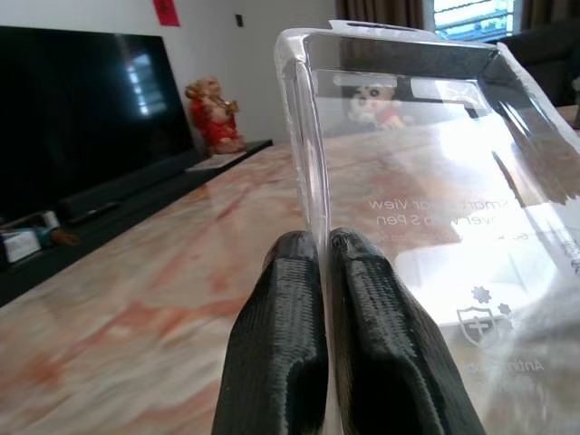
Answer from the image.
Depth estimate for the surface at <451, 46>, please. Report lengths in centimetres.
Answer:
15.3 cm or so.
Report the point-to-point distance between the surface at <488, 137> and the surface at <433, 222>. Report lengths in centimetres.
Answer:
That's roughly 5.4 cm.
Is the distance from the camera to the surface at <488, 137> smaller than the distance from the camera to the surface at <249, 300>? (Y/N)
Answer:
N
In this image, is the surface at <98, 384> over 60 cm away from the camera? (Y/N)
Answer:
N
